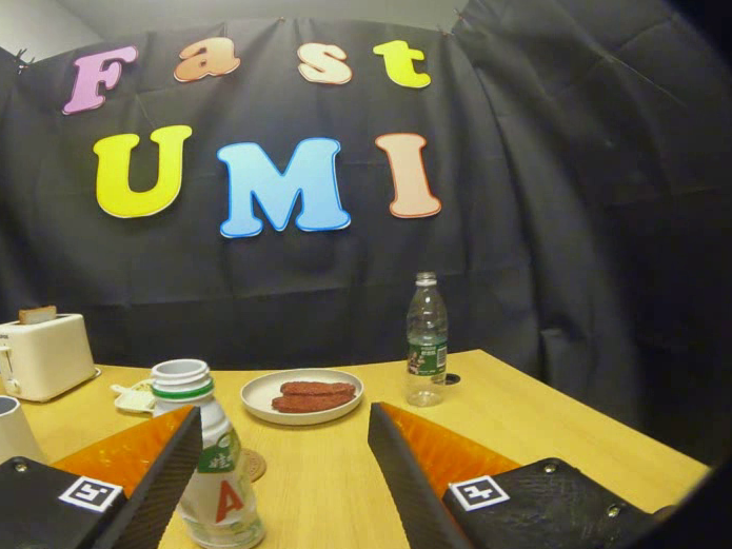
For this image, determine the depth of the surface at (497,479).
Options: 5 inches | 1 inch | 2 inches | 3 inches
3 inches
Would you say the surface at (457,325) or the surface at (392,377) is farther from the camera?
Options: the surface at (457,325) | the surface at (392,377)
the surface at (457,325)
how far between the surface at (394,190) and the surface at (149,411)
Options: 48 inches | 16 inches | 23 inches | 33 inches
33 inches
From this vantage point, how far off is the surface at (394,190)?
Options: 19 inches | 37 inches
37 inches
